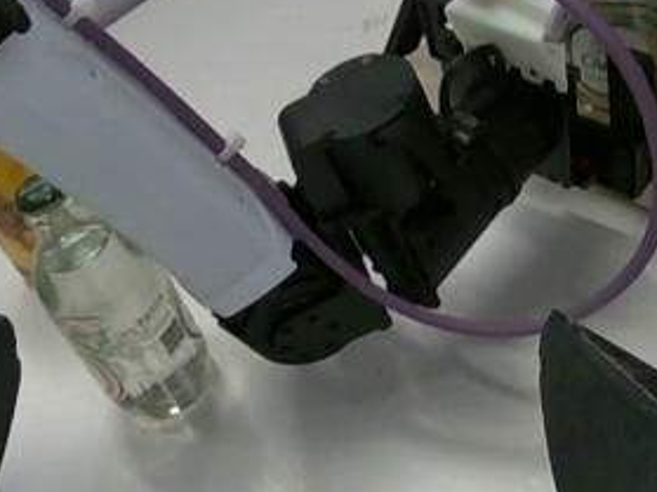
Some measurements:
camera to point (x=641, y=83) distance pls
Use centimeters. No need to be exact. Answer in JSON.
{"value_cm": 41}
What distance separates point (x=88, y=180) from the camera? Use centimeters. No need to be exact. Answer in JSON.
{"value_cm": 38}
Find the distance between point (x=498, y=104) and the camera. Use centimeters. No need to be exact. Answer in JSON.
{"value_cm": 44}
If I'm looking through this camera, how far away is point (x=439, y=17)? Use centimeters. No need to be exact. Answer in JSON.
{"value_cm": 51}
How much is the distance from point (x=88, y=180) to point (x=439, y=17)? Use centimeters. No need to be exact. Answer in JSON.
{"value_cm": 23}
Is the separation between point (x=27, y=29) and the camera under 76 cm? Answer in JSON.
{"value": true}
